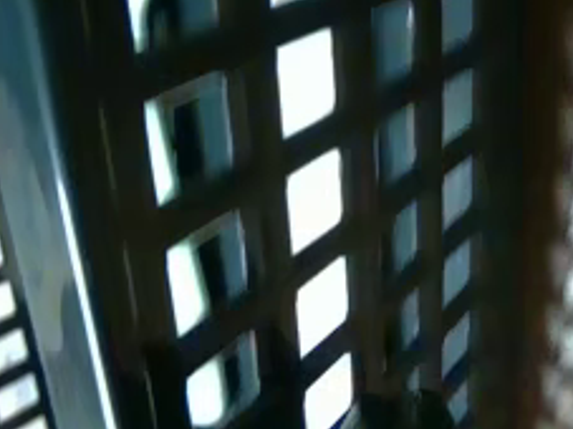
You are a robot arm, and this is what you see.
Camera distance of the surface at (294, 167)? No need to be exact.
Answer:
Roughly 8 cm.
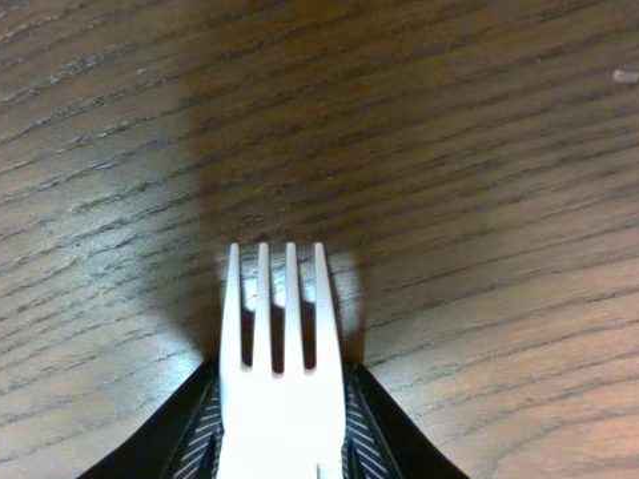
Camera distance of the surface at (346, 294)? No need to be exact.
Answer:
Roughly 8 cm.
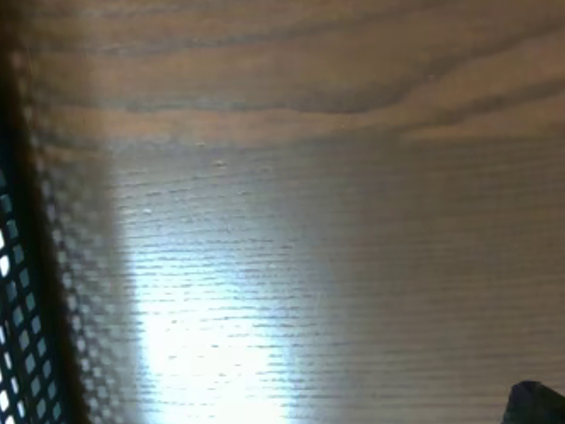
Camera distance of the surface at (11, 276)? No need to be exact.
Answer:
Roughly 24 cm.
